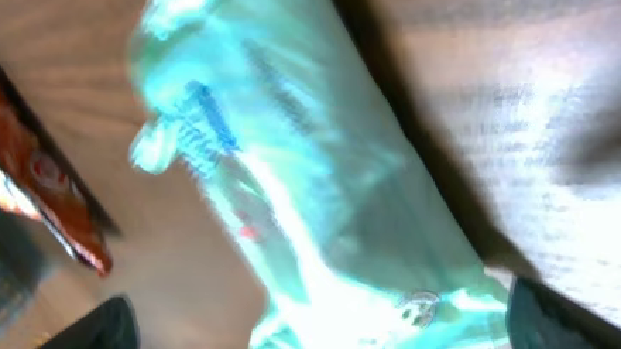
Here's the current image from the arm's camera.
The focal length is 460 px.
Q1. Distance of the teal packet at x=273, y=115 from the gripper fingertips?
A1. 46 mm

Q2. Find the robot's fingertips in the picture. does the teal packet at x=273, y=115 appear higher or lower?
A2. higher

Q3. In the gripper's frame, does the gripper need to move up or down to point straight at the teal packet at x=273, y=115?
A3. up

